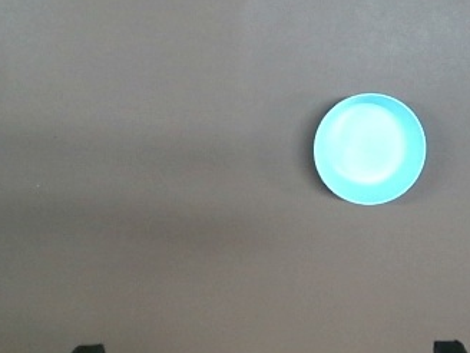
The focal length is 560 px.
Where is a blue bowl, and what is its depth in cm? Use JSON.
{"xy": [368, 144], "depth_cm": 62.3}
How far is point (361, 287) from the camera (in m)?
0.656
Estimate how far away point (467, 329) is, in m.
0.664
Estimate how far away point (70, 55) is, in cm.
61.3
